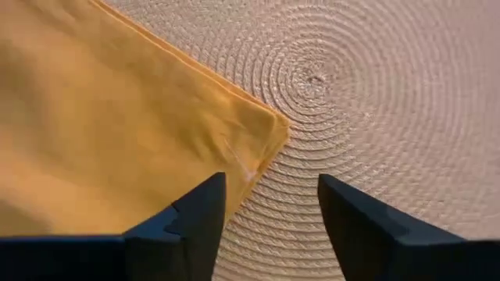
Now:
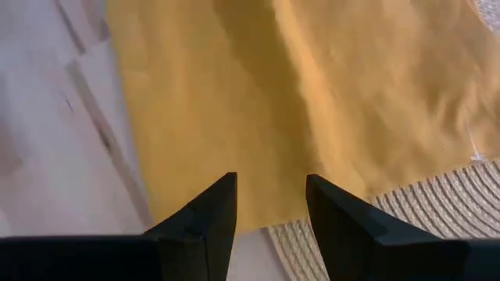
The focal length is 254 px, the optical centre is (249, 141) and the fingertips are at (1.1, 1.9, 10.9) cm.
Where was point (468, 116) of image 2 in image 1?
[226, 140]
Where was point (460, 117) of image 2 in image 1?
[219, 145]
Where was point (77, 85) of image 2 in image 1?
out of view
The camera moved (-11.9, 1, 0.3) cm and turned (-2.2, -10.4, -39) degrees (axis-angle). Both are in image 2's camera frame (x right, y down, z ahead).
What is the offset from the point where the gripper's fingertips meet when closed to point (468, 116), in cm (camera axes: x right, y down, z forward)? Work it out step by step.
In image 1: (226, 140)
Lens distortion: small
Without the rotation = (226, 140) rotated by (2.2, 10.4, 39) degrees = (278, 132)
Disparity in x = 278 − 468 = -190 px
Pixels from centre = 278 − 249 = 29 px
Depth = (focal length × move right − pixels from centre × move ahead) / disparity = (254 × (-11.9) − 29 × 0.3) / (-190) = (-3022.6 − 8.7) / (-190) = -3031.3 / (-190) = 16.0 cm
Right of the camera ≈ 14.0 cm
Down from the camera ≈ -1.6 cm
Offset = (right, down, depth) − fingertips = (14.0, -1.6, 16.0) − (1.1, 1.9, 10.9) = (12.9, -3.5, 5.1) cm
Between the fingers? no
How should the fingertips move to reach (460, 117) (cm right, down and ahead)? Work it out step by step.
In image 1: (219, 145)
Lens distortion: small
Without the rotation = (219, 145) rotated by (2.2, 10.4, 39) degrees = (269, 131)
Disparity in x = 269 − 460 = -191 px
Pixels from centre = 269 − 249 = 20 px
Depth = (focal length × move right − pixels from centre × move ahead) / disparity = (254 × (-11.9) − 20 × 0.3) / (-191) = (-3022.6 − 6) / (-191) = -3028.6 / (-191) = 15.9 cm
Right of the camera ≈ 13.4 cm
Down from the camera ≈ -1.5 cm
Offset = (right, down, depth) − fingertips = (13.4, -1.5, 15.9) − (1.1, 1.9, 10.9) = (12.3, -3.4, 5.0) cm
Between the fingers? no
